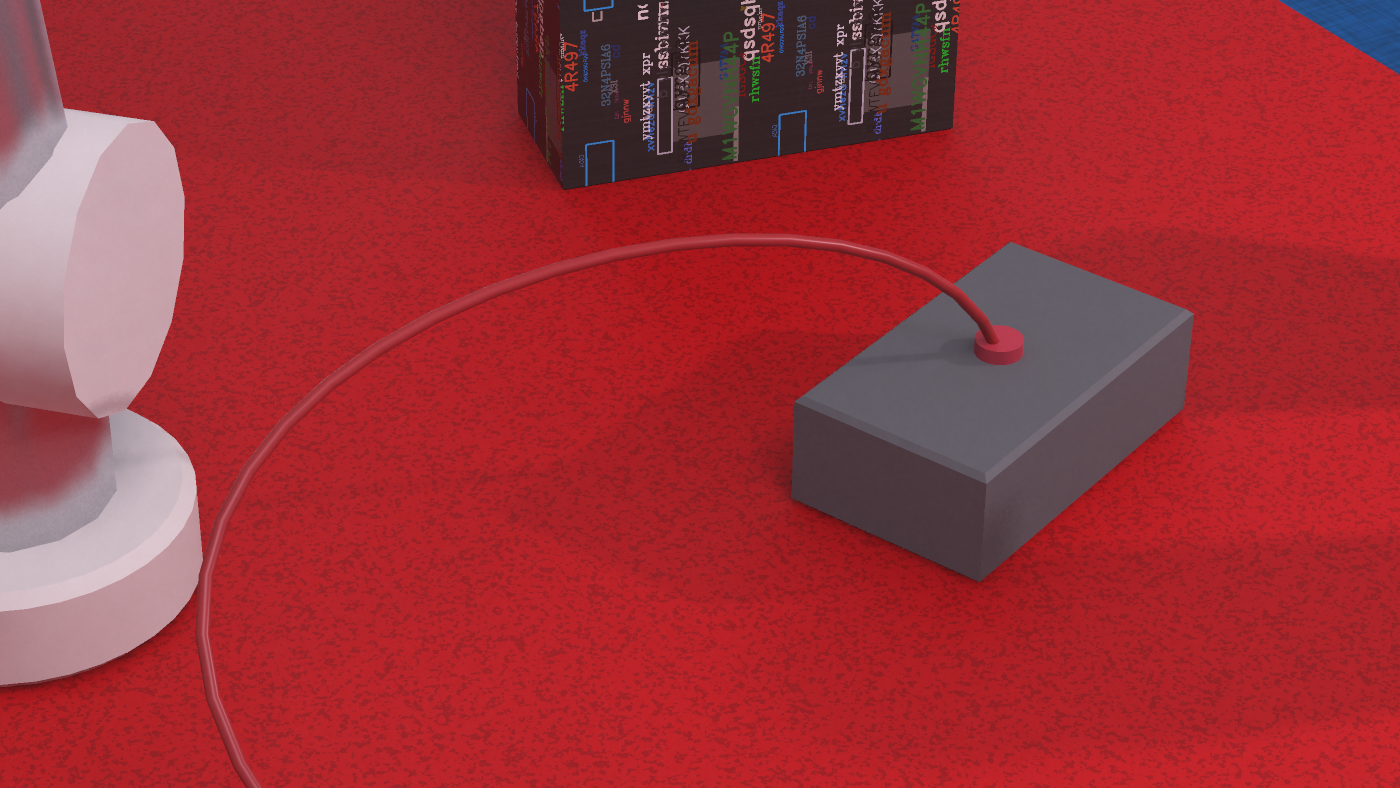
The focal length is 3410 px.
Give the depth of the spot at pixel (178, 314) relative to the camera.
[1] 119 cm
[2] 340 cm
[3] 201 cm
[1] 119 cm
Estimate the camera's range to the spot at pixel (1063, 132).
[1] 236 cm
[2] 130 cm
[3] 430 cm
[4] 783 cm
[2] 130 cm
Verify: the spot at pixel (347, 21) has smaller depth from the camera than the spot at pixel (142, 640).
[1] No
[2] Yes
[1] No
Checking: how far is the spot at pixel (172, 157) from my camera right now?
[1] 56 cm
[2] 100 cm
[2] 100 cm
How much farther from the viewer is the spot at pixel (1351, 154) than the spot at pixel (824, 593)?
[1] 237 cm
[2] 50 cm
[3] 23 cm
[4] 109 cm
[3] 23 cm
